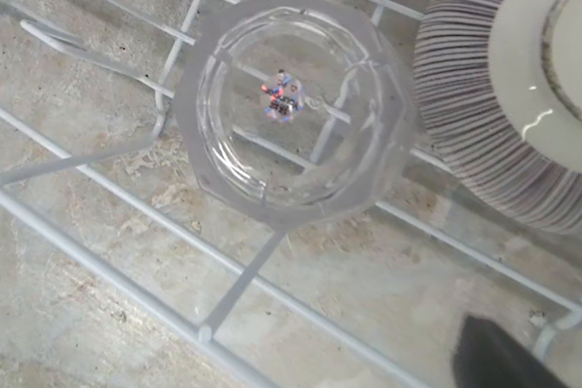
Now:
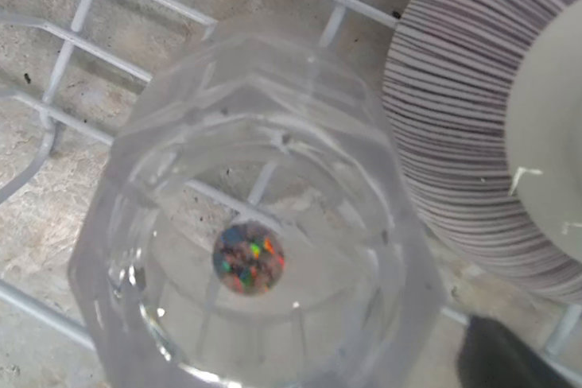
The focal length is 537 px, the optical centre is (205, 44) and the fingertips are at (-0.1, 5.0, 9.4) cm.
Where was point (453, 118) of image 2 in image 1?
[455, 62]
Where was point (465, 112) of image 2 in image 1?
[462, 55]
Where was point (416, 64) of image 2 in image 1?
[431, 34]
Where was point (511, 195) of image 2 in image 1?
[498, 112]
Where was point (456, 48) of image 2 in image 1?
[455, 13]
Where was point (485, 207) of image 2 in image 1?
[482, 128]
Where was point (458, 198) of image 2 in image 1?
[464, 126]
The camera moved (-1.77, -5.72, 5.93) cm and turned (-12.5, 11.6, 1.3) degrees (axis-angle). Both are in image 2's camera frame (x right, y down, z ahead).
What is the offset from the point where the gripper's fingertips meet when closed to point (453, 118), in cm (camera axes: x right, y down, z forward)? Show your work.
Same point in image 1: (455, 62)
Lens distortion: small
Corrected for the turn = (455, 62) rotated by (12.5, -11.6, -1.3) degrees = (334, -58)
Shift in y = -58 − 118 = -176 px
Pixels from centre = -58 − 44 = -102 px
Depth = (focal length × move down − pixels from centre × move ahead) / shift = (537 × (-5.72) − (-102) × 5.93) / (-176) = (-3071.64 − (-604.86)) / (-176) = -2466.78 / (-176) = 14.0 cm
Right of the camera = (x − centre x) × depth / focal length = (453 − 205) × 14.0 / 537 = 6.5 cm
Down from the camera = (y − centre y) × depth / focal length = (118 − 44) × 14.0 / 537 = 1.9 cm
From the fingertips = (right, down, depth) − fingertips = (6.5, 1.9, 14.0) − (-0.1, 5.0, 9.4) = (6.6, -3.1, 4.6) cm
Between the fingers? no
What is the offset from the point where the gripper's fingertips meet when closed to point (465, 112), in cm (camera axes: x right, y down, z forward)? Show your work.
Same point in image 1: (462, 55)
Lens distortion: small
Corrected for the turn = (462, 55) rotated by (12.5, -11.6, -1.3) degrees = (341, -65)
Shift in y = -65 − 112 = -177 px
Pixels from centre = -65 − 44 = -109 px
Depth = (focal length × move down − pixels from centre × move ahead) / shift = (537 × (-5.72) − (-109) × 5.93) / (-177) = (-3071.64 − (-646.37)) / (-177) = -2425.27 / (-177) = 13.7 cm
Right of the camera ≈ 6.7 cm
Down from the camera ≈ 1.6 cm
From the fingertips = (right, down, depth) − fingertips = (6.7, 1.6, 13.7) − (-0.1, 5.0, 9.4) = (6.8, -3.4, 4.3) cm
Between the fingers? no
